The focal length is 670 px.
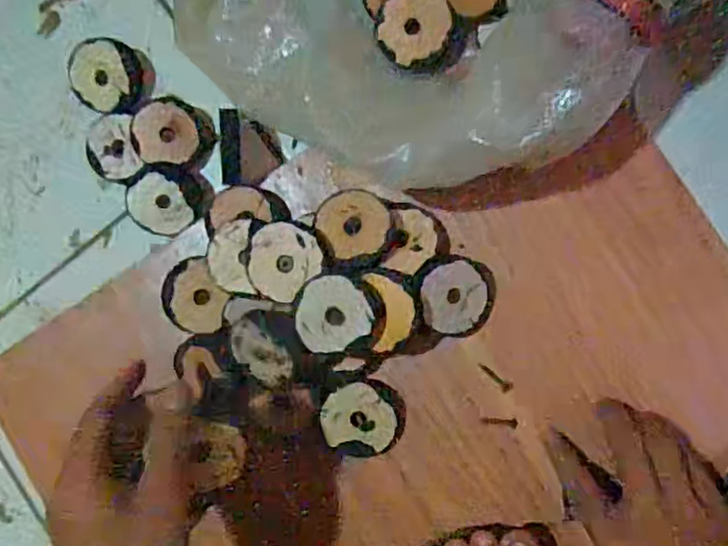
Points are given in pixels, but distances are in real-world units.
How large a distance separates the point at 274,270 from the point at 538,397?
188 mm

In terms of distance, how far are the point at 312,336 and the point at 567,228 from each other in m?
0.18

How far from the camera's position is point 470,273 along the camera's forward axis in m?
0.42

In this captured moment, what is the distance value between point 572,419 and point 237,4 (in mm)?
339

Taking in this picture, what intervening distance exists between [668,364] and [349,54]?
0.28m

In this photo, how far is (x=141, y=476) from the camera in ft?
1.09

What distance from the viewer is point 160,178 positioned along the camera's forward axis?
461mm

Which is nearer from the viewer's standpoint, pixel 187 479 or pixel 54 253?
pixel 187 479

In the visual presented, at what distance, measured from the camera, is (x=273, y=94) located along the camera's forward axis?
0.44m

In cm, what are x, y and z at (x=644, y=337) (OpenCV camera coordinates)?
(17.7, 4.1, 42.2)

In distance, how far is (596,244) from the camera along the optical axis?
426mm

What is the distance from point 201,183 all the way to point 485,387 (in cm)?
23.9

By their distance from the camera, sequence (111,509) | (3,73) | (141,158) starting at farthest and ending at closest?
(3,73), (141,158), (111,509)

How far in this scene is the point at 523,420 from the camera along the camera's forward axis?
0.43 m

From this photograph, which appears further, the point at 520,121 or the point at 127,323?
the point at 127,323

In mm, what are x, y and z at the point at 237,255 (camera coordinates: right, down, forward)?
(-80, -11, 423)

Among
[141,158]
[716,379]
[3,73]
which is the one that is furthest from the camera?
[3,73]

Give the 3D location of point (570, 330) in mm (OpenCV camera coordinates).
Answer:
(133, 37, 432)

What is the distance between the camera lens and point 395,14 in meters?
0.43

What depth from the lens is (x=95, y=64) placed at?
46.6cm

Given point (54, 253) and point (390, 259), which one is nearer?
point (390, 259)

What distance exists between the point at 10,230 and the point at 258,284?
0.22 m

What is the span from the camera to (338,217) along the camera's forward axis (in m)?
0.42
